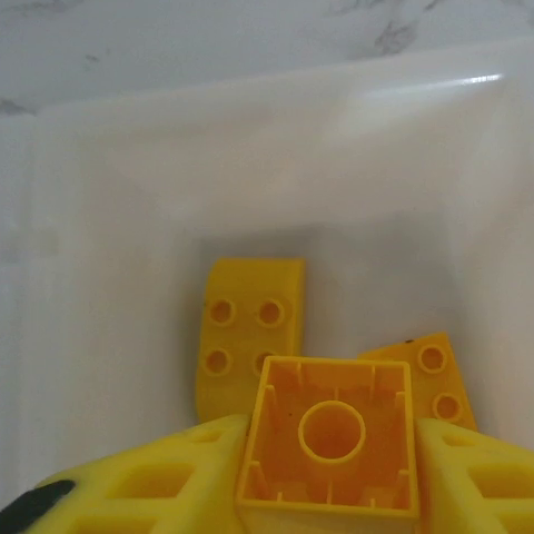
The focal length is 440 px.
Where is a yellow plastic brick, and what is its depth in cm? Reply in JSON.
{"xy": [309, 401], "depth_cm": 9.7}
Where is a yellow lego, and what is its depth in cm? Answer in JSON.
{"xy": [439, 397], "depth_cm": 14.0}
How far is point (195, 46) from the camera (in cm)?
20.1
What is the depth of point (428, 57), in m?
0.099
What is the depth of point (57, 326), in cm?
9.0
